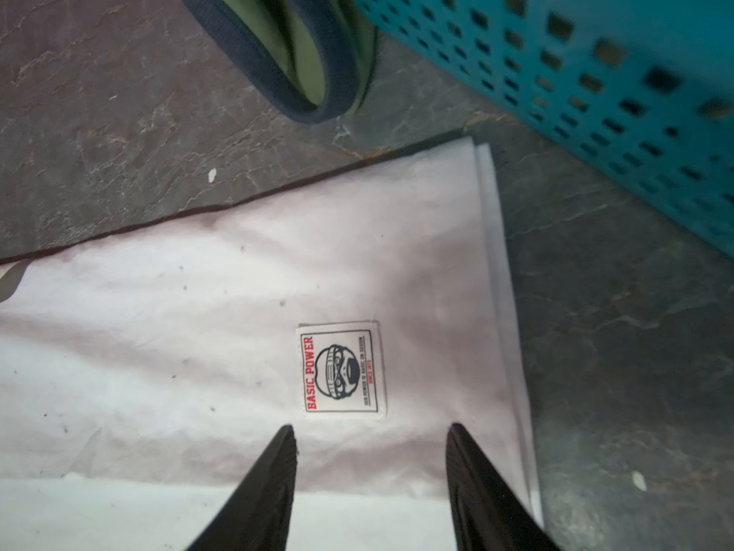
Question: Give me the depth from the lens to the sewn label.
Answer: 0.142 m

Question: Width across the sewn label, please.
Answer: 0.038 m

